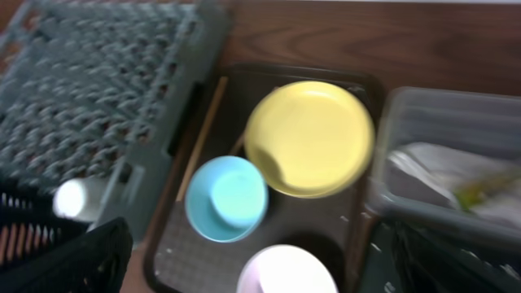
Input: What advance is still needed to bring the fingertips level with the yellow plate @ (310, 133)?
[1] 313mm
[2] 190mm
Output: [1] 313mm
Input: Tell me if the yellow plate is further right than the fingers.
[1] Yes
[2] No
Output: [1] Yes
